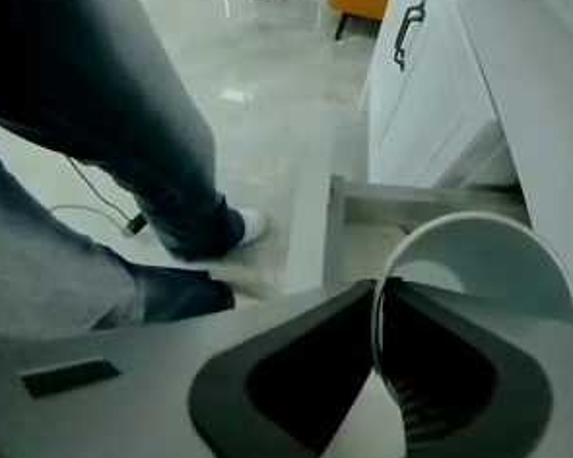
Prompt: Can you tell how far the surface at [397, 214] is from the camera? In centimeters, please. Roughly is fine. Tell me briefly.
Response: The estimated depth of the surface at [397, 214] from the camera is 25 centimeters.

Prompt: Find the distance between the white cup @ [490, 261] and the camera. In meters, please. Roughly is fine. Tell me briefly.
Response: The z-distance from the camera to the white cup @ [490, 261] is 0.11 meters.

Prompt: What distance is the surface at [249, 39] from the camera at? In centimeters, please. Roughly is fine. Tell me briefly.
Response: The depth of the surface at [249, 39] is 107 centimeters.

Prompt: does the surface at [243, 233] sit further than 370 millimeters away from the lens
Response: yes

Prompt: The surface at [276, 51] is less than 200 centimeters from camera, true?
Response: yes

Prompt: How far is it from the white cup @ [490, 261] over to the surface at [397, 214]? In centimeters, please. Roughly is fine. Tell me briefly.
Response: Measured point to point, the white cup @ [490, 261] and the surface at [397, 214] are 14 centimeters apart.

